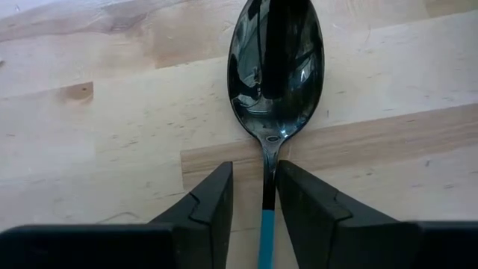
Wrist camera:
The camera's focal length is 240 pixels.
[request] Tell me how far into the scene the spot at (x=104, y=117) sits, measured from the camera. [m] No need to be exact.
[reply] 0.12 metres
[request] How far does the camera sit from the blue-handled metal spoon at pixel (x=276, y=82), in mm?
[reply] 100 millimetres
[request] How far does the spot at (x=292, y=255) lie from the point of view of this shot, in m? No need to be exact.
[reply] 0.11 metres
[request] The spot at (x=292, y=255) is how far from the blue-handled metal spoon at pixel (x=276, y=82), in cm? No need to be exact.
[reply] 7 centimetres
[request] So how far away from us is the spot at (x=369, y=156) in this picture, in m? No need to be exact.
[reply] 0.11 metres
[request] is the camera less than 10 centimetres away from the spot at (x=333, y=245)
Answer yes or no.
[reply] yes
